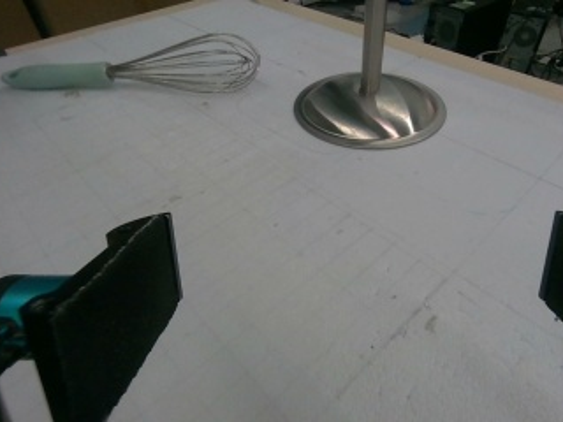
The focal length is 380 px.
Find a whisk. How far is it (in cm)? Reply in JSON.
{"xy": [134, 67], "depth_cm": 44.2}
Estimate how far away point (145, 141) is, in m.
0.345
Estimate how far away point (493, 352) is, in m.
0.195
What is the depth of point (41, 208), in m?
0.284
